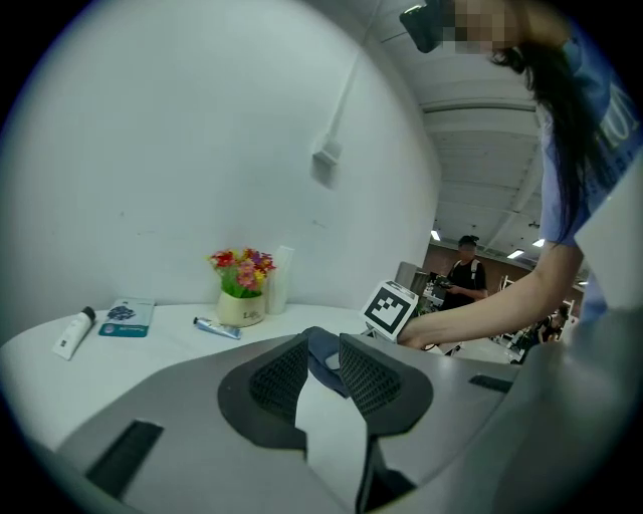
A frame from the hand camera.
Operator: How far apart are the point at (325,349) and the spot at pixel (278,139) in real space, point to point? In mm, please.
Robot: 571
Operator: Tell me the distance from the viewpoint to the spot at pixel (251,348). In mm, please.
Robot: 78
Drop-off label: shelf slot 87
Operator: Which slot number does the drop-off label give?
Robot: The label gives slot 87.
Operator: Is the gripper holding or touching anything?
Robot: Dark blue, fabric-like material is visible between the jaws, but it isn't clear whether they are gripping it.
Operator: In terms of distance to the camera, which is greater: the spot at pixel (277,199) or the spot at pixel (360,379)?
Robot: spot at pixel (277,199)
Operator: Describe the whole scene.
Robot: A gripper with two dark, textured jaws is in front of a white table against a plain white wall. On the table are a pot of bright flowers, tubes and a flat blue-green packet, and a person in a blue top reaches in from the right near a black-and-white square marker. Another person in dark clothing stands in the room behind.
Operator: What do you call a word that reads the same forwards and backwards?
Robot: A palindrome
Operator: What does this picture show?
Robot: It shows a fisheye view past a dark two-jawed gripper towards a white tabletop with a pot of colourful flowers and a few small items, while a person reaches in from the right.
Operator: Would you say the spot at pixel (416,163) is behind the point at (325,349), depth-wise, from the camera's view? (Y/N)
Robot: Y.
